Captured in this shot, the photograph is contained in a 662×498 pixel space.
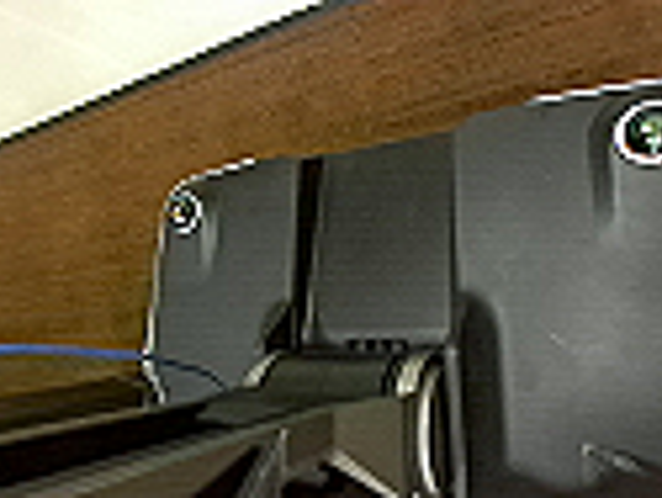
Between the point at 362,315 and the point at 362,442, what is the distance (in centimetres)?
21.7

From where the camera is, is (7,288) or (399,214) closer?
(399,214)

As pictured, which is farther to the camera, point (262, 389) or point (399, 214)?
point (399, 214)

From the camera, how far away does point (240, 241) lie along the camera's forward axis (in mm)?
601

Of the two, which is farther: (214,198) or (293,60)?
(293,60)

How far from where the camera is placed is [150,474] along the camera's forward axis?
7.16 inches

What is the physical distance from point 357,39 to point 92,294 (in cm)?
79.7

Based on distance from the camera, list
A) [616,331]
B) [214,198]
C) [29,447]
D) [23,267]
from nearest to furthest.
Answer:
[29,447], [616,331], [214,198], [23,267]

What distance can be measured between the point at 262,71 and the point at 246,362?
1.954ft

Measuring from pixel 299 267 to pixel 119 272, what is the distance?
677 mm

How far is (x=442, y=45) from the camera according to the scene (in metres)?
0.740

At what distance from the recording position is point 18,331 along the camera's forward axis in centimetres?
124.4

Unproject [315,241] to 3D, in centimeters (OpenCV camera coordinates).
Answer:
(-1.8, -1.0, 57.9)

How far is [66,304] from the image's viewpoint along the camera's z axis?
45.69 inches

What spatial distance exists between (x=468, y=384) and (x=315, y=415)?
0.625ft

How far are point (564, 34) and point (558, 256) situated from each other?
0.411 meters

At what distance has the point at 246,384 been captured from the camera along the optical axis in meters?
0.430

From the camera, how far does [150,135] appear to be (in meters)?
1.065

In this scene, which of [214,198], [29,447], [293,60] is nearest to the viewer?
[29,447]

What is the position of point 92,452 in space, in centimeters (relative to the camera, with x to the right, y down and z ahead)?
(-11.1, 9.6, 23.5)

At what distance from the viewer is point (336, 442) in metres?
0.287

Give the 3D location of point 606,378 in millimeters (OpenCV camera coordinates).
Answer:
(224, 106, 370)

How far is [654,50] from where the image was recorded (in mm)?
588
